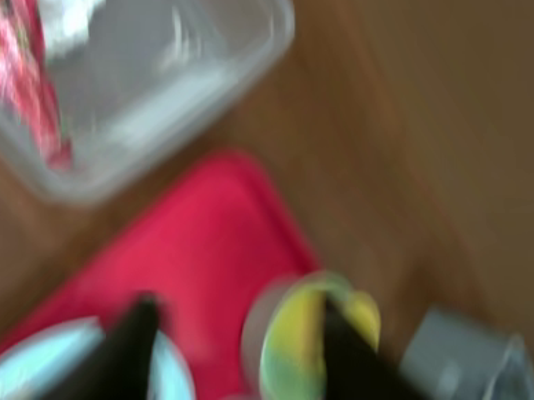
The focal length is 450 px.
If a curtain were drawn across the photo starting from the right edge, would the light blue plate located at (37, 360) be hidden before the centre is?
No

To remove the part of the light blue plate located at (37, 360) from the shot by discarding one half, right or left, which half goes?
Left

